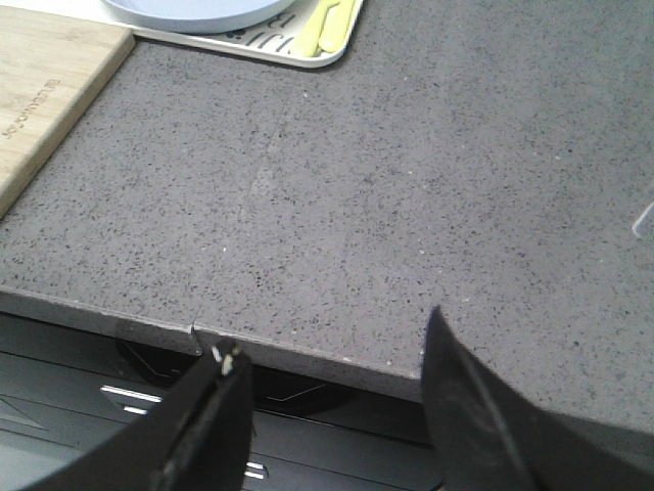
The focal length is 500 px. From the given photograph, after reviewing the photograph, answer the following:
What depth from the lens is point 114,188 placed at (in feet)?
1.21

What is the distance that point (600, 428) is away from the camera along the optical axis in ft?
0.93

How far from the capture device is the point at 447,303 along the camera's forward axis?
320mm

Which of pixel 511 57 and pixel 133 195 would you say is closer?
pixel 133 195

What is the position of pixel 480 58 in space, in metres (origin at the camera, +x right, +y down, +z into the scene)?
(0.146, -0.162, 0.470)

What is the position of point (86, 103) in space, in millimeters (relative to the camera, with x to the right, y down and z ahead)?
(-193, -105, 413)

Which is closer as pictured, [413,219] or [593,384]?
[593,384]

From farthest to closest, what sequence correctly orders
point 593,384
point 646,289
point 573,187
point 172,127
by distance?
point 172,127 → point 573,187 → point 646,289 → point 593,384

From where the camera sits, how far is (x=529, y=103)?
0.43m

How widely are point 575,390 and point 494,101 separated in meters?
0.25

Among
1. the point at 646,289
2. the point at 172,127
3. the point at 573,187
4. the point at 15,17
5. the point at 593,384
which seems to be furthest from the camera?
the point at 15,17

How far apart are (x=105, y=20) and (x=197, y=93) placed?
14.0cm

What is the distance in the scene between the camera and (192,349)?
0.32 meters

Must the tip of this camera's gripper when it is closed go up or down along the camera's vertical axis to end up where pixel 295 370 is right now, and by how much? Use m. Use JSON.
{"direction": "down", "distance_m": 0.054}

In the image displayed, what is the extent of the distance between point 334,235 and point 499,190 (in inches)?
5.15

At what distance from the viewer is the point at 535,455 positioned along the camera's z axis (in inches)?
2.64

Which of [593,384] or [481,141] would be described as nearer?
[593,384]

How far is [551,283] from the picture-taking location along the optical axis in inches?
13.02

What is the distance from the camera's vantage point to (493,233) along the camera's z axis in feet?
1.16

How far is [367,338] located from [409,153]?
160 millimetres

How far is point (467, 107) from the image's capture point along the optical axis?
16.90 inches

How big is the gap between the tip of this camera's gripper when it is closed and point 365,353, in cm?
18.7

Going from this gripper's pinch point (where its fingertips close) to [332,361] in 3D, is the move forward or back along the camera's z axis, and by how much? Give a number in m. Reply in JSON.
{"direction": "forward", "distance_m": 0.180}

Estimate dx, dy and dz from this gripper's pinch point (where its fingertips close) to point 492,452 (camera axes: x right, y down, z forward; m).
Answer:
(0.022, 0.000, -0.042)

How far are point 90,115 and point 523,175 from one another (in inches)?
13.63

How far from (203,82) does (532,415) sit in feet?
1.36

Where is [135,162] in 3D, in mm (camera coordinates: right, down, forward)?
(-142, -54, 382)
